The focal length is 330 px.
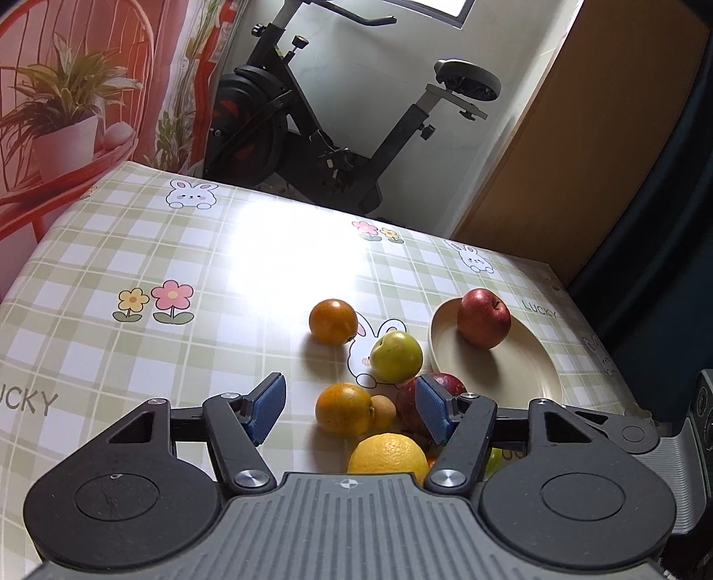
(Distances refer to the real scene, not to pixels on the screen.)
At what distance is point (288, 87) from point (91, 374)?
1053 millimetres

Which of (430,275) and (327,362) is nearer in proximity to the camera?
(327,362)

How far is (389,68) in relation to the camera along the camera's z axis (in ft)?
3.352

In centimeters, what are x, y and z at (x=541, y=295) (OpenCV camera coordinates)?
(35.3, -1.0, 54.2)

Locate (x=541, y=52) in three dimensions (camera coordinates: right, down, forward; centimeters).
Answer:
(53.3, -68.8, 61.3)

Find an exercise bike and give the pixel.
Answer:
[342, 175]

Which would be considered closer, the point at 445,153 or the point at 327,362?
the point at 327,362

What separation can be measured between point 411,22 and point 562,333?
1.143 meters

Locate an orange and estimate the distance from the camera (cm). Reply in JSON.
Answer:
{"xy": [344, 408], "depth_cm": 22.0}

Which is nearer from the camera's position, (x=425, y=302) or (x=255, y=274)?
(x=255, y=274)

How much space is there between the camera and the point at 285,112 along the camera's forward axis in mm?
971

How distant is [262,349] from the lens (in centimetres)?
27.4

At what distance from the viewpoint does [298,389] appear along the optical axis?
0.850 ft

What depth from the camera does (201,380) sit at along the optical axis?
0.759 feet

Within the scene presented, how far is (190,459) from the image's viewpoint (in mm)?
186

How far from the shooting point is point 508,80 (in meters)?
0.916

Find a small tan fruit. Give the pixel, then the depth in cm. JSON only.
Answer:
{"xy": [383, 408], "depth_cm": 24.5}

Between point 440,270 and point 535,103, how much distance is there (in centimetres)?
42.2

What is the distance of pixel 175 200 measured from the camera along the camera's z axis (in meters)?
0.373

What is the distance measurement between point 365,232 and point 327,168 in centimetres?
67.2
